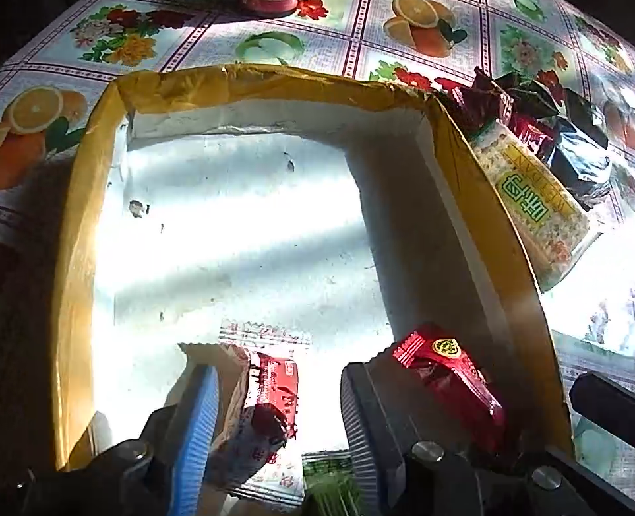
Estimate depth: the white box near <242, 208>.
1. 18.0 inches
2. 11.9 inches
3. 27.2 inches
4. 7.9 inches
4

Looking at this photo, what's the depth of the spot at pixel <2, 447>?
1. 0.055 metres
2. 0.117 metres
2

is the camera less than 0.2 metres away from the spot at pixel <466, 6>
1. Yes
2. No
2

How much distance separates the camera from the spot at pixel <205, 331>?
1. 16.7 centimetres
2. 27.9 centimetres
1

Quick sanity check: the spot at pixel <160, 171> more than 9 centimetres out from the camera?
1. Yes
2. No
1

